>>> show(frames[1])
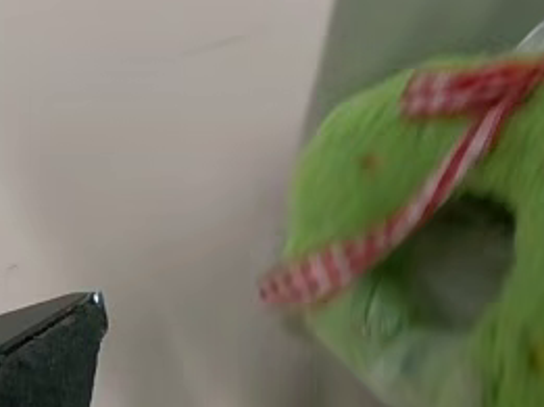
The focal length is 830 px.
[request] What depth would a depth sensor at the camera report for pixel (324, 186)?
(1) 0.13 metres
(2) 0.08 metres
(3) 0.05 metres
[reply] (1)
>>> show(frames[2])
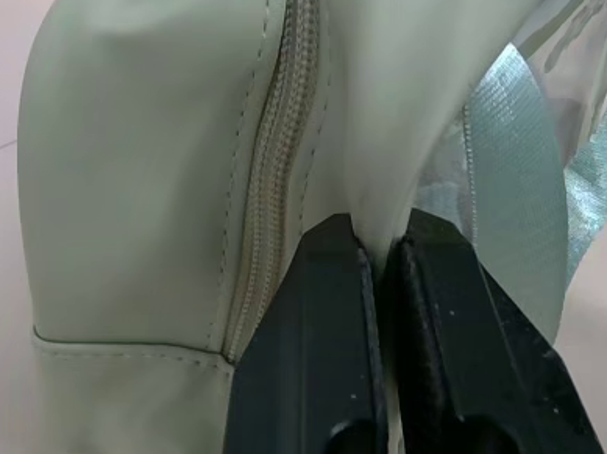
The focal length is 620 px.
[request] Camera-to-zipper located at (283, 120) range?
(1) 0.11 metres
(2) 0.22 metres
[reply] (1)
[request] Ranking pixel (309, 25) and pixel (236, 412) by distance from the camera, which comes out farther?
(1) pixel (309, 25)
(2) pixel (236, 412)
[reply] (1)
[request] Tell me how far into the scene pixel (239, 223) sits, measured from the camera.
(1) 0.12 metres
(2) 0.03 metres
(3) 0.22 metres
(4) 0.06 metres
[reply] (1)
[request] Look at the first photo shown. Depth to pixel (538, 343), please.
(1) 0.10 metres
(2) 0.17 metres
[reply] (1)
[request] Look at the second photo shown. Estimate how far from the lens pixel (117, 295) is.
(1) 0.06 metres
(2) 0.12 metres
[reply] (2)
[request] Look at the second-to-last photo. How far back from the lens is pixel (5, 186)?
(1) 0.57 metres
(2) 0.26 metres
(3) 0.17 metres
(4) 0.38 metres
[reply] (2)
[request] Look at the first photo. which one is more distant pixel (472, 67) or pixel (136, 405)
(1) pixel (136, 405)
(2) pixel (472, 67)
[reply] (1)
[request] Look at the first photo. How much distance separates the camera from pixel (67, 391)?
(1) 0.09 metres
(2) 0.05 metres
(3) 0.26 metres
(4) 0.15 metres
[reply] (1)
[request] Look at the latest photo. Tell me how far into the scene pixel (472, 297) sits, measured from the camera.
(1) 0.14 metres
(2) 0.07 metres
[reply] (2)
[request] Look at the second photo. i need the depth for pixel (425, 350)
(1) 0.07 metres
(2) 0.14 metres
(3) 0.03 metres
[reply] (1)
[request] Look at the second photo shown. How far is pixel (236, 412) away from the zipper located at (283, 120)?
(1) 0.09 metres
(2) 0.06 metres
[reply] (2)
